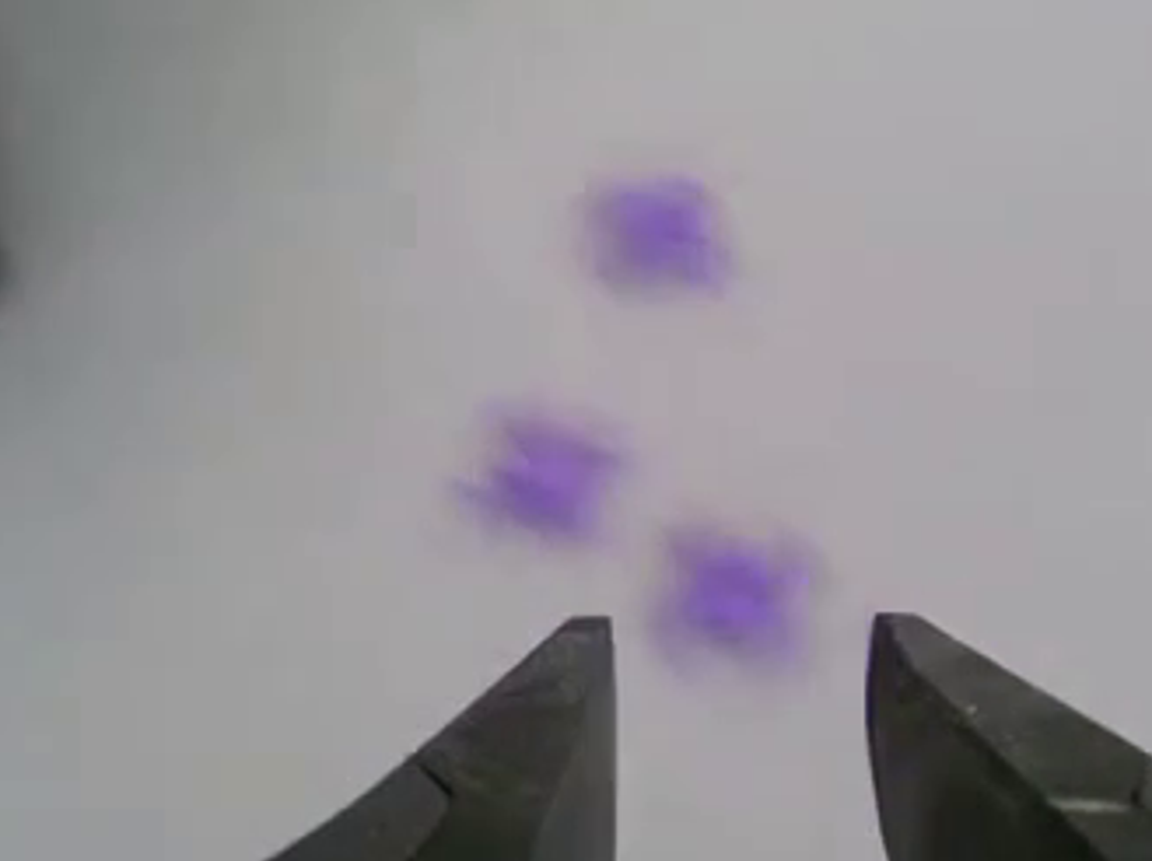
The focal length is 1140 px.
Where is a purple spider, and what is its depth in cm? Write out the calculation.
Pixel: (653, 218)
Endpoints: (593, 231), (719, 231)
Size in pixels = 719 − 593 = 126 px
Actual size ≈ 2.7 cm
Distance = focal length × actual size / size in pixels = 1140 × 2.7 / 126 = 24.4 cm
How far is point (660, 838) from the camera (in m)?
0.191
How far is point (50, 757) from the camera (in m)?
0.192
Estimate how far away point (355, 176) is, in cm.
24.9
